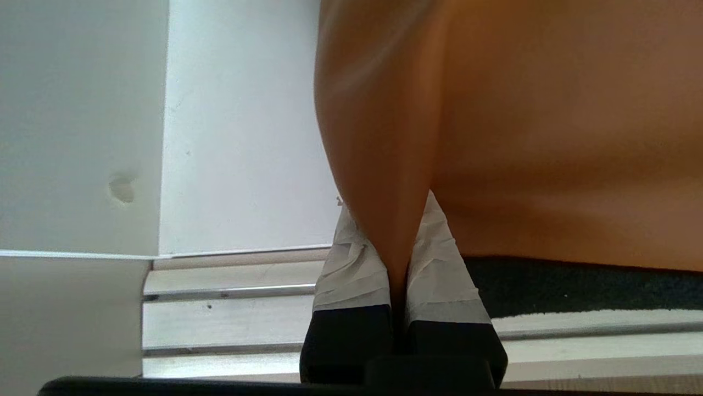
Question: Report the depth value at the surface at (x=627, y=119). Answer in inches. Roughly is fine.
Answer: 7 in

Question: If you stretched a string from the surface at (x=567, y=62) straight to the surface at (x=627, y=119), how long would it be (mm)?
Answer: 43 mm

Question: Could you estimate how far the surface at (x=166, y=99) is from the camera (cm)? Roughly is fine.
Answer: 26 cm

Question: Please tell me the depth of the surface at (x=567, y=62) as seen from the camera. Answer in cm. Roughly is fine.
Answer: 17 cm

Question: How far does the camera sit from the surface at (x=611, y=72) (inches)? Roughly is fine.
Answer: 7 in

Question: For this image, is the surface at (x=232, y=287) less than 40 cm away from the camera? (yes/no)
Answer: yes

